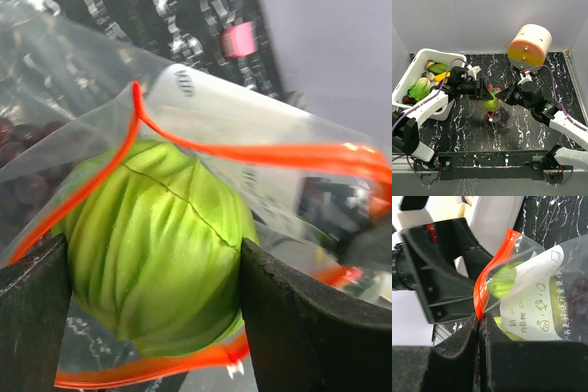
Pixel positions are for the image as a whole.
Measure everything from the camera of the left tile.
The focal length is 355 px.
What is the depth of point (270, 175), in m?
0.137
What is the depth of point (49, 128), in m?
0.298
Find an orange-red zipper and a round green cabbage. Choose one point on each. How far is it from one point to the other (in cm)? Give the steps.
Orange-red zipper: pixel (260, 153), depth ≈ 12.6 cm
Round green cabbage: pixel (154, 237), depth ≈ 11.7 cm
Gap across the image ≈ 4.7 cm
Depth gap = 12.6 − 11.7 = 0.9 cm
Straight-line distance = √(gap across the image² + depth gap²) = √(4.7² + 0.9²) = 4.8 cm
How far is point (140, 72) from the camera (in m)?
0.376
